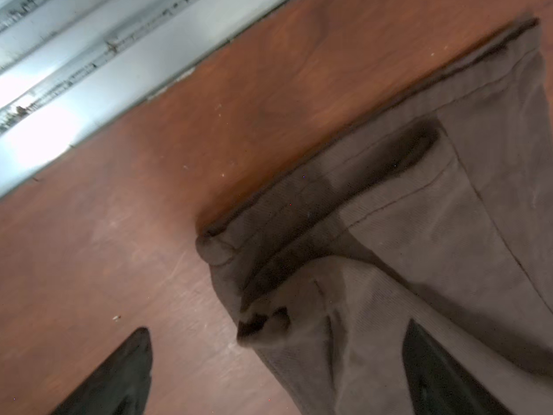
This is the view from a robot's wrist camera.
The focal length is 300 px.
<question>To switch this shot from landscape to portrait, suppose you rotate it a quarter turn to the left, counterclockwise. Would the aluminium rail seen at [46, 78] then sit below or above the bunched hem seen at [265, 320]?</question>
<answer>Below</answer>
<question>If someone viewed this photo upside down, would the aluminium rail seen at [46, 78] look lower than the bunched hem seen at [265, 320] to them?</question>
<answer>Yes</answer>
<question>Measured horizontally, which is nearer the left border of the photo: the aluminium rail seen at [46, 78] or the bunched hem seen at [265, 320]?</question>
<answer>The aluminium rail</answer>
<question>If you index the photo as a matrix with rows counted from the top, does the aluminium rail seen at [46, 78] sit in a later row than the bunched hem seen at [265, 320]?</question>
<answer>No</answer>
